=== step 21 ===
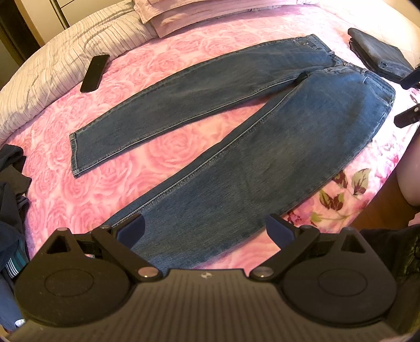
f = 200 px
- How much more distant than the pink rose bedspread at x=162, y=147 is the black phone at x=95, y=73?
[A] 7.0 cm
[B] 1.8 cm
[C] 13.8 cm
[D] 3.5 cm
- C
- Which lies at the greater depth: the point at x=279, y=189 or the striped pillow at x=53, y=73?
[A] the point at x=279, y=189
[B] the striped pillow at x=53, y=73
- B
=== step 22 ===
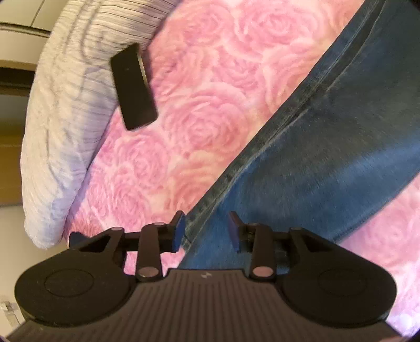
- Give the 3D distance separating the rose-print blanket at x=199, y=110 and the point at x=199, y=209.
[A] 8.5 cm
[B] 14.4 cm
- B
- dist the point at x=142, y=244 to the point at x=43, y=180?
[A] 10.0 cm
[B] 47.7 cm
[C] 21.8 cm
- B
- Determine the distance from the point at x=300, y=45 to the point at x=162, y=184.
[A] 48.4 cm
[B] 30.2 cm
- B
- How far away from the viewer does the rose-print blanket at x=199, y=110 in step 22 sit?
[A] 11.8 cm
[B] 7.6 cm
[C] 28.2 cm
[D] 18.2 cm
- C
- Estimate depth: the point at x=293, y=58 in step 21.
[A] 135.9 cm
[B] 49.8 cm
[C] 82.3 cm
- B
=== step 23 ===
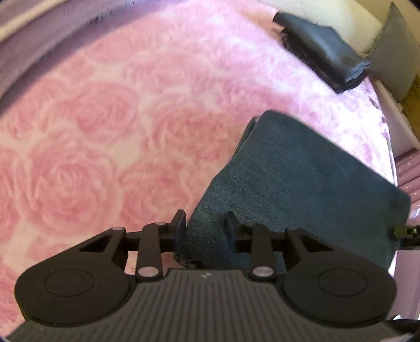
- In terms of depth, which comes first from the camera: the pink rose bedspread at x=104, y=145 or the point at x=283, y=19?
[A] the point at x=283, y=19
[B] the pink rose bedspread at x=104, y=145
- B
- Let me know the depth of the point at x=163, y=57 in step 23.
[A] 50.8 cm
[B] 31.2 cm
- B
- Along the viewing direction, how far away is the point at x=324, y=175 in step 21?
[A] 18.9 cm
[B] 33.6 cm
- B
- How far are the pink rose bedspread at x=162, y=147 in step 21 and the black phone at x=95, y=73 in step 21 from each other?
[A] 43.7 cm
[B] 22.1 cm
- A
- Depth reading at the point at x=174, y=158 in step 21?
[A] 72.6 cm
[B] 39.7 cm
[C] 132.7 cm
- B
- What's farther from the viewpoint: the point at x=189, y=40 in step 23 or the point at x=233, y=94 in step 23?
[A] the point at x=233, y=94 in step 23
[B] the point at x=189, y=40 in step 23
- B
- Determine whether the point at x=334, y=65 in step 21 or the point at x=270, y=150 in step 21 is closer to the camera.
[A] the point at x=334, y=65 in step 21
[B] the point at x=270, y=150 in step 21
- B
